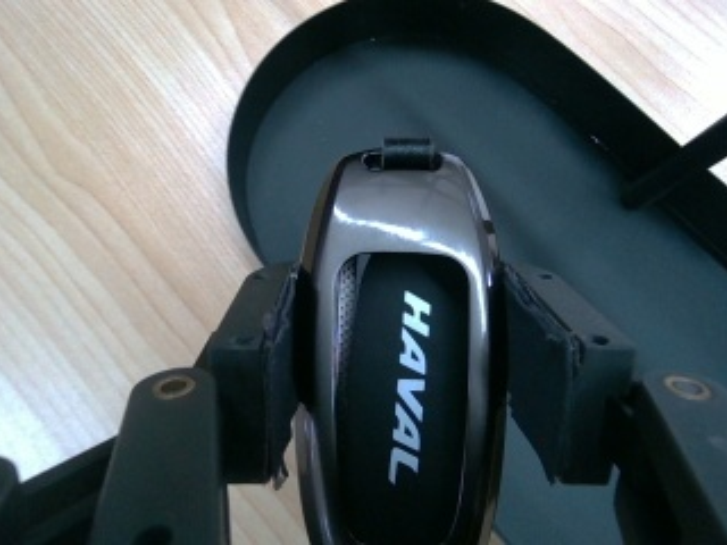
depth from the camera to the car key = 8.4 cm
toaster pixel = Not in this picture
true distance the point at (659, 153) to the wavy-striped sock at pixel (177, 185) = No wavy-striped sock in view
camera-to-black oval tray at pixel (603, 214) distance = 21.7 cm
